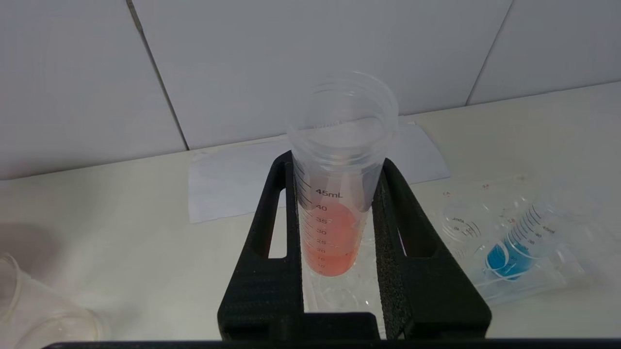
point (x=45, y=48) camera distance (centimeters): 27.9
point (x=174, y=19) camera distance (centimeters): 28.8
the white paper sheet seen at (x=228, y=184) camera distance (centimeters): 35.9
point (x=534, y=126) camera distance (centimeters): 42.8
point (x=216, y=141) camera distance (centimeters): 40.5
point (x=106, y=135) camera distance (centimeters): 35.8
